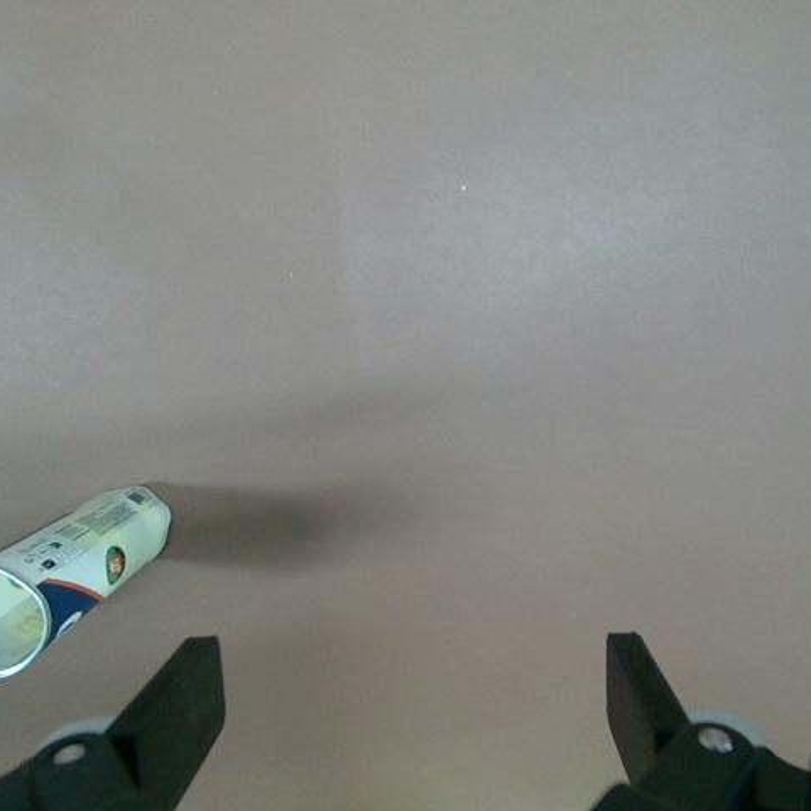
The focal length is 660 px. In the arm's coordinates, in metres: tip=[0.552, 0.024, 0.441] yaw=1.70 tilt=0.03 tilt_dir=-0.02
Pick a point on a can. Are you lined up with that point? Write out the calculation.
Can: at (41, 582)
Spot straight below the gripper: (444, 403)
Gap right in the picture ≈ -0.259 m
Gap up in the picture ≈ -0.085 m
Picture right, in the arm's axes = (cos(yaw), sin(yaw)) = (cos(1.70), sin(1.70)) = (-0.129, 0.992)
Picture up, in the arm's axes = (-sin(yaw), cos(yaw)) = (-0.992, -0.129)
Move = gap right × picture right + gap up × picture up = -0.259 × (-0.129, 0.992) + (-0.085) × (-0.992, -0.129) = (0.118, -0.246) m
New position = tip + move = (0.552, 0.024) + (0.118, -0.246) = (0.670, -0.222) m
Distance to move = √(0.118² + (-0.246)²) = 0.273 m
Lined up (within 0.02 m)? 0.273 ≥ 0.02, so no
